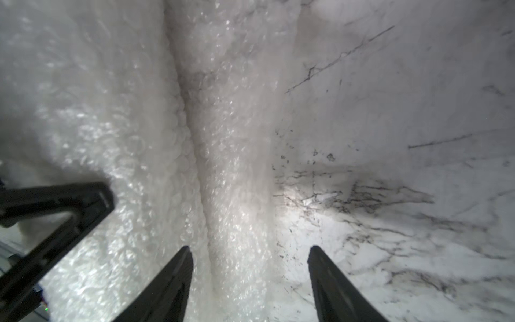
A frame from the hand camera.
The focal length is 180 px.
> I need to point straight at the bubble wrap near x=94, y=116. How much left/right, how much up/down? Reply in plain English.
Roughly 74 millimetres left and 66 millimetres up.
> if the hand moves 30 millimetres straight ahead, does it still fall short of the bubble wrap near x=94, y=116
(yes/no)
No.
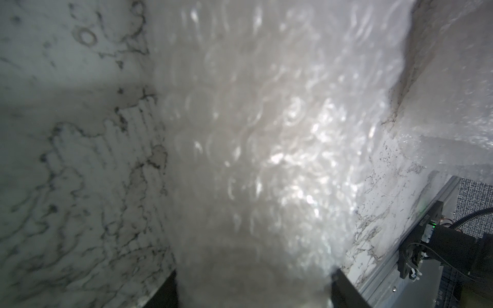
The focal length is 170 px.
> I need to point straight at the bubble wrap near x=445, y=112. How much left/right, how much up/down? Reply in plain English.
Roughly 187 millimetres right and 49 millimetres up.
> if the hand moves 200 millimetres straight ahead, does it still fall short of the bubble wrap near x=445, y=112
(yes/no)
No.
